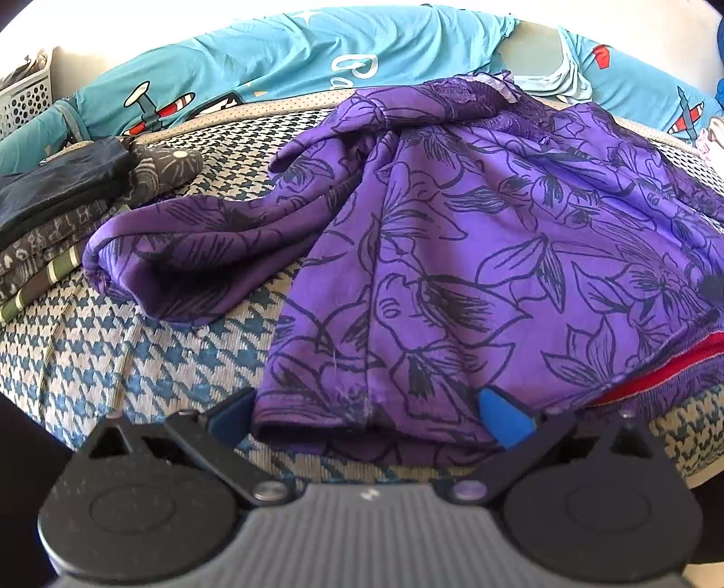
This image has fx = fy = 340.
What is the depth value of the teal airplane-print bedding @ (316,49) in mm? Roughly is fine. Tell me briefly.
Relative to the camera, the teal airplane-print bedding @ (316,49) sits at a depth of 404 mm.
Is the camera more than 400 mm away from the houndstooth bed cover @ (135,362)?
No
State how much farther from the camera the surface at (435,125) is than the surface at (597,275). (in mm) Roughly is fine. Tell me briefly.
Relative to the surface at (597,275), the surface at (435,125) is further back by 94 mm.
